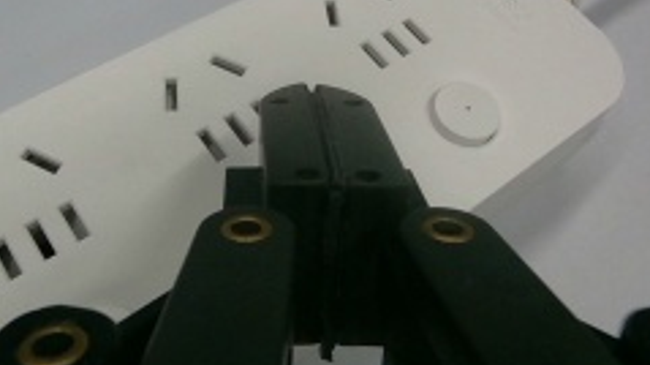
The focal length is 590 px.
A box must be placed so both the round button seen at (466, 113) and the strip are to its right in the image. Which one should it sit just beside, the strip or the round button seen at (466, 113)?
the strip
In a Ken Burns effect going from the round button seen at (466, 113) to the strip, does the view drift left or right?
left
